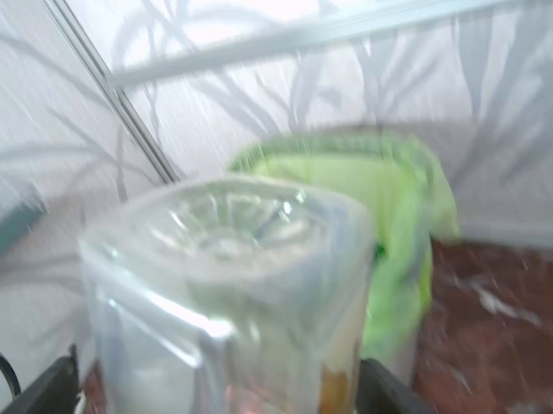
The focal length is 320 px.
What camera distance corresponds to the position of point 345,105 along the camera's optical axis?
0.569 m

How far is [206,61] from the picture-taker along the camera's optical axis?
23.12 inches

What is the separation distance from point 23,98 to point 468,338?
0.865 metres

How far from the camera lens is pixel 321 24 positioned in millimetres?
477

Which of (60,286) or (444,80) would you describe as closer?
(444,80)

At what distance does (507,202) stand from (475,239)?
0.071 meters

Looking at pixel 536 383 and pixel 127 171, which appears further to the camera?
pixel 127 171

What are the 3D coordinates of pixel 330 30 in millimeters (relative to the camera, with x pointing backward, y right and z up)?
(-480, 73, 241)

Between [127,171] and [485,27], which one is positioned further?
[127,171]

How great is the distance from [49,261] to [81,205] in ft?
0.439

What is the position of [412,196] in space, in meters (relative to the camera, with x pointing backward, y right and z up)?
(-0.320, 0.117, 0.010)

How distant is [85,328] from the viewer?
0.711m

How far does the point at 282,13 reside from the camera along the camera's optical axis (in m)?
0.484

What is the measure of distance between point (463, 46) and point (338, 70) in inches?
6.10

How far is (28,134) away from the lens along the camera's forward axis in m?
0.574

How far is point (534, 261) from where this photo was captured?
572 millimetres

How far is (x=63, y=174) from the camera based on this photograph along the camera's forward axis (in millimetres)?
642
